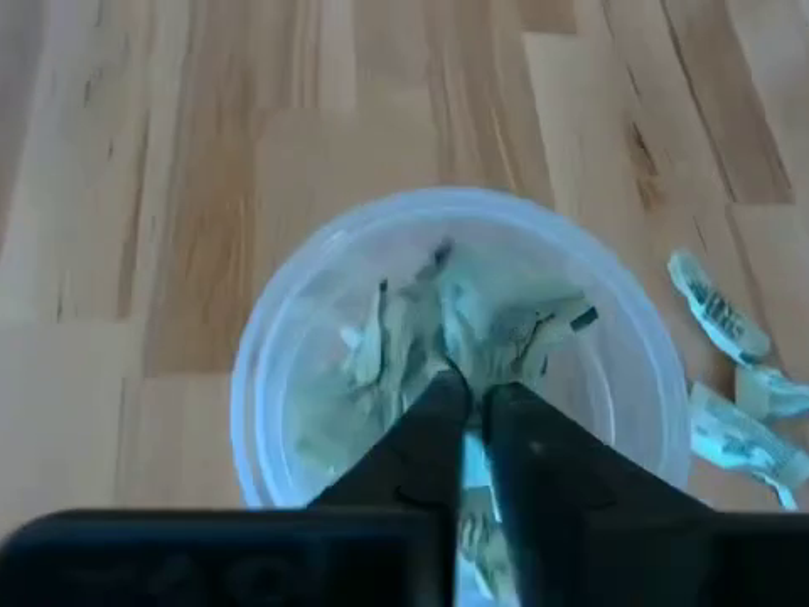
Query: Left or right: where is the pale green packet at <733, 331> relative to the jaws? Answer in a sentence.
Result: From the hand's current position, the pale green packet at <733, 331> is to the right.
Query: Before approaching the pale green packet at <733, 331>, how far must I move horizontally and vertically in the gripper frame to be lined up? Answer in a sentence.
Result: The in-plane displacement from the gripper axis to the pale green packet at <733, 331> amounts to 12.1 cm right and 3.5 cm down.
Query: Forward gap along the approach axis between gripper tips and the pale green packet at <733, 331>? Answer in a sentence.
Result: Along the tool axis, the pale green packet at <733, 331> sits beyond the tool tip by 12.3 cm.
